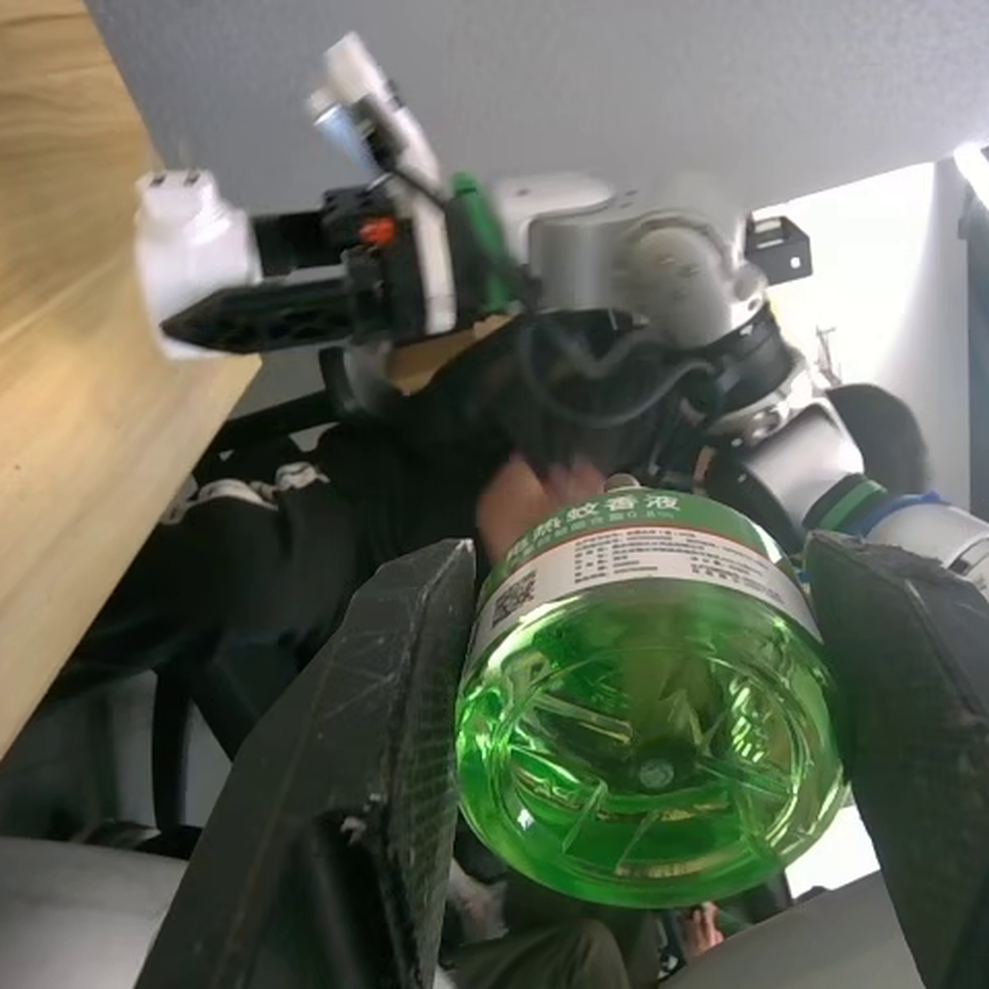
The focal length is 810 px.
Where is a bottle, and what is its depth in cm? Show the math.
Pixel: (650, 763)
Opposite edges: (618, 490), (666, 906)
Apparent span = √((666 - 618)² + (906 - 490)²) = 419 px
Physical span ≈ 4.9 cm
Depth = focal length × physical span / apparent span = 810 × 4.9 / 419 = 9.5 cm
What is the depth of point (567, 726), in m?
0.089
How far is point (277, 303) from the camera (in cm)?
32.7
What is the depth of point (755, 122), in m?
0.681
